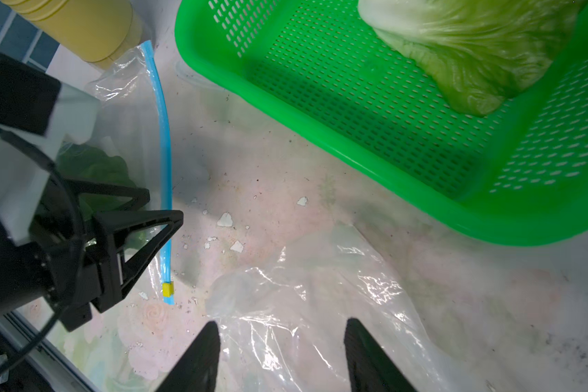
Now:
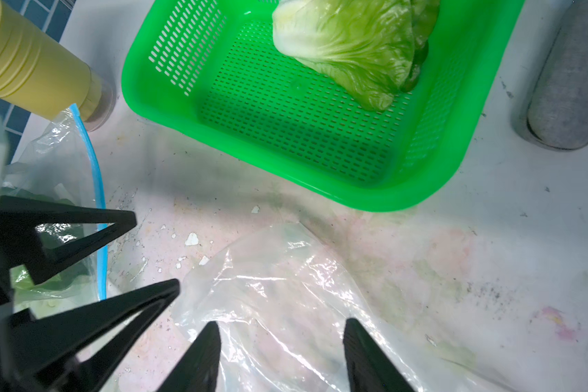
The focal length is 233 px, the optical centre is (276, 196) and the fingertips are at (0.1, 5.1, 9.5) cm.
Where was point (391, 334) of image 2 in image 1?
[447, 371]
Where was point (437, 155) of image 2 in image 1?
[575, 186]
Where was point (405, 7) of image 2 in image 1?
out of view
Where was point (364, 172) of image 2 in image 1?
[440, 183]
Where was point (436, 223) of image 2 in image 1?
[519, 259]
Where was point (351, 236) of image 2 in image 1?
[412, 252]
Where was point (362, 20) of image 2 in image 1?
out of view
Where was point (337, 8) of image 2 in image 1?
out of view
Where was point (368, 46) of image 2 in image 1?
[496, 32]
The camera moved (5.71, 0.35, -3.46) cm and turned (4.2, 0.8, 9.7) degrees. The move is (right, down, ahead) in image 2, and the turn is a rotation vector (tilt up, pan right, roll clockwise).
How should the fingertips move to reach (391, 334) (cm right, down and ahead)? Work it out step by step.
Same point in image 1: (447, 371)
Lens distortion: small
Corrected for the turn = (447, 371) rotated by (-4.2, -0.8, -9.7) degrees = (481, 364)
Parallax in x = 481 - 391 = 90 px
Pixels from centre = 481 - 276 = 205 px
Depth = (focal length × move right - pixels from centre × move ahead) / parallax = (233 × 5.71 - 205 × (-3.46)) / 90 = (1330.43 - (-709.3)) / 90 = 2039.73 / 90 = 22.7 cm
Right of the camera ≈ 11.2 cm
Down from the camera ≈ 12.5 cm
From the fingertips = (right, down, depth) - fingertips = (11.2, 12.5, 22.7) - (0.1, 5.1, 9.5) = (11.1, 7.4, 13.2) cm
Is that point where the fingertips would close? no
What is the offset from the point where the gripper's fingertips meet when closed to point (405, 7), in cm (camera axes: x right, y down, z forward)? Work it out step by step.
Same point in image 1: out of view, so can't triangulate
Depth ≈ 19.8 cm
Right of the camera ≈ 11.0 cm
Down from the camera ≈ -15.0 cm
From the fingertips = (right, down, depth) - fingertips = (11.0, -15.0, 19.8) - (0.1, 5.1, 9.5) = (10.9, -20.1, 10.3) cm
Is that point where the fingertips would close? no
